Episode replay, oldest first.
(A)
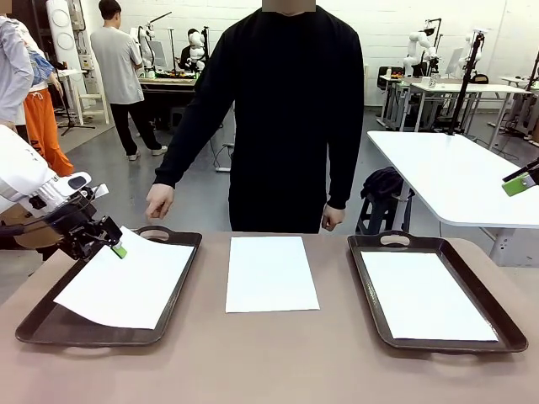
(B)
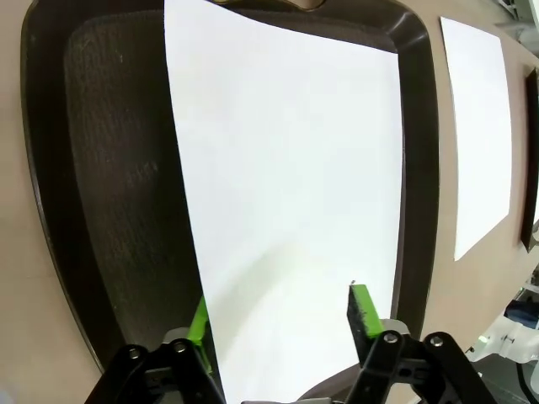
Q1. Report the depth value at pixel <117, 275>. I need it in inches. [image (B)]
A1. 6.5 inches

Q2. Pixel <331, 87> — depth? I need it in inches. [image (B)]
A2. 8.0 inches

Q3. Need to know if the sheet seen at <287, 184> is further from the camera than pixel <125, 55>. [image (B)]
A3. Yes

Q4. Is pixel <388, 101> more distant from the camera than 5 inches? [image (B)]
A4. Yes

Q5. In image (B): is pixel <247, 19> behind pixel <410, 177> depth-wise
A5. No

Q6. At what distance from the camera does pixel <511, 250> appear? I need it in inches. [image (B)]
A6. 18.4 inches

